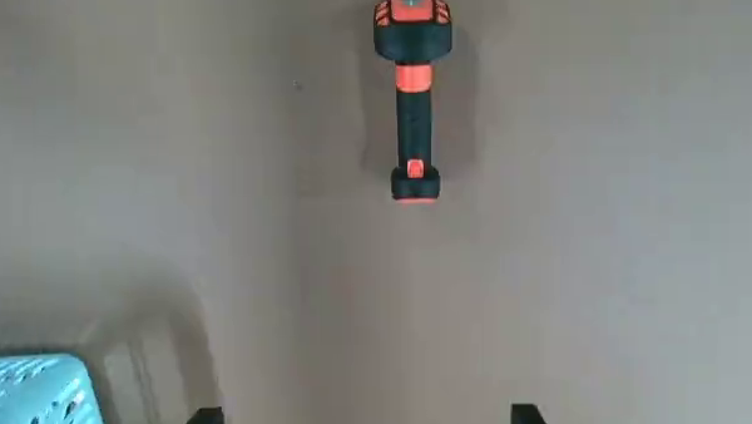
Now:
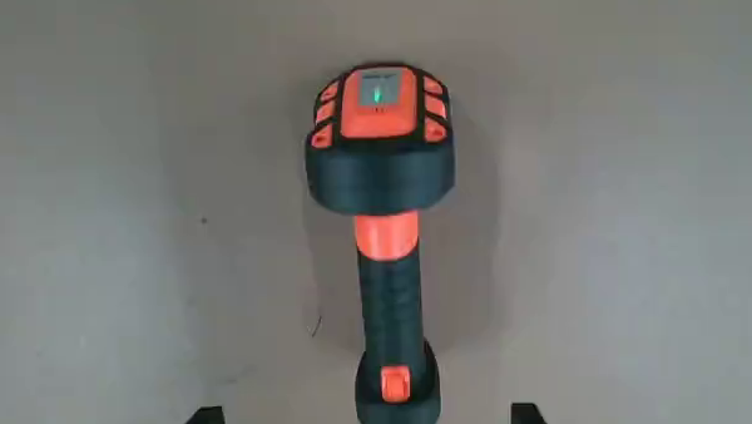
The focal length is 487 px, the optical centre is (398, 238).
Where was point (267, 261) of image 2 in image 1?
[336, 112]
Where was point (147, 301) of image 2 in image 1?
[260, 138]
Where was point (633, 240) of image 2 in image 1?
[558, 103]
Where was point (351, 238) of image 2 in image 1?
[388, 98]
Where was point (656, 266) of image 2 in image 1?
[571, 120]
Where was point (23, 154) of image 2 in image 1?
[193, 41]
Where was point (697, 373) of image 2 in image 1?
[599, 193]
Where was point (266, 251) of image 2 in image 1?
[336, 105]
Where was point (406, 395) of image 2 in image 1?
[421, 175]
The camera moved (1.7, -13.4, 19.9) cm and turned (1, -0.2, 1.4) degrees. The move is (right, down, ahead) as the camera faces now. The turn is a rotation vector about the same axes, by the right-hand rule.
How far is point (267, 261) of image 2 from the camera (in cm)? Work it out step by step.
Match in image 1: (336, 112)
Lens distortion: small
With the camera's turn undone = (336, 112) rotated by (-1, 0.2, -1.4) degrees = (335, 123)
Disparity in y = 123 - 261 = -138 px
Pixels from centre = 123 - 238 = -115 px
Depth = (focal length × move down - pixels from centre × move ahead) / disparity = (487 × (-13.4) - (-115) × 19.9) / (-138) = (-6525.8 - (-2288.5)) / (-138) = -4237.3 / (-138) = 30.7 cm
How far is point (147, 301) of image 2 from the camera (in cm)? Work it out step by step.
Match in image 1: (260, 138)
Lens distortion: small
With the camera's turn undone = (260, 138) rotated by (-1, 0.2, -1.4) degrees = (260, 150)
Disparity in y = 150 - 301 = -151 px
Pixels from centre = 150 - 238 = -88 px
Depth = (focal length × move down - pixels from centre × move ahead) / disparity = (487 × (-13.4) - (-88) × 19.9) / (-151) = (-6525.8 - (-1751.2)) / (-151) = -4774.6 / (-151) = 31.6 cm
